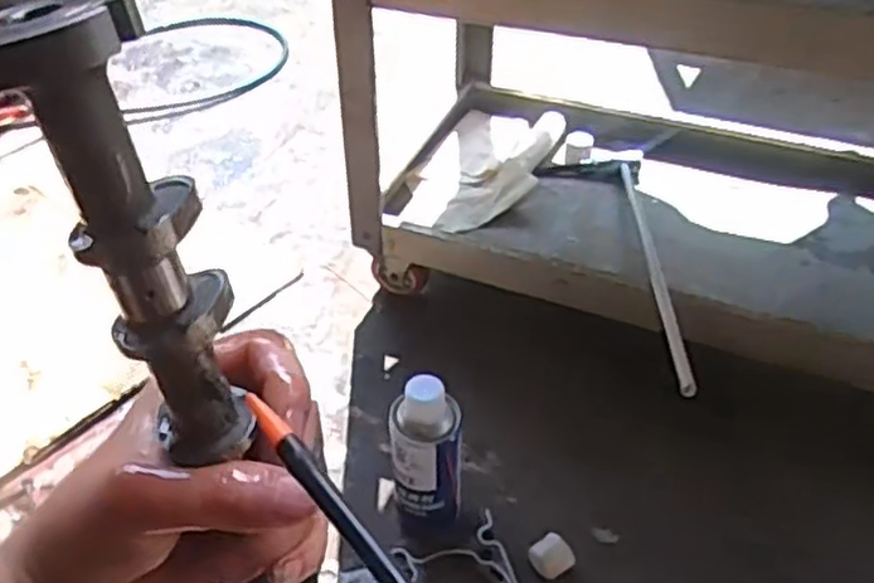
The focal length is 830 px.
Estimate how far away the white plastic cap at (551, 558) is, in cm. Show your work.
Endpoints: (539, 539), (565, 573)
Real size ≈ 4.1 cm
Size in the image = √((565 − 539)² + (573 − 539)²) = 43 px
Distance = focal length × real size ÷ size in the image = 830 × 4.1 ÷ 43 = 79.1 cm
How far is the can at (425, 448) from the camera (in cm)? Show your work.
Endpoints: (428, 373), (424, 521)
Real size ≈ 14.0 cm
Size in the image = √((428 − 424)² + (521 − 373)²) = 148 px
Distance = focal length × real size ÷ size in the image = 830 × 14.0 ÷ 148 = 78.5 cm
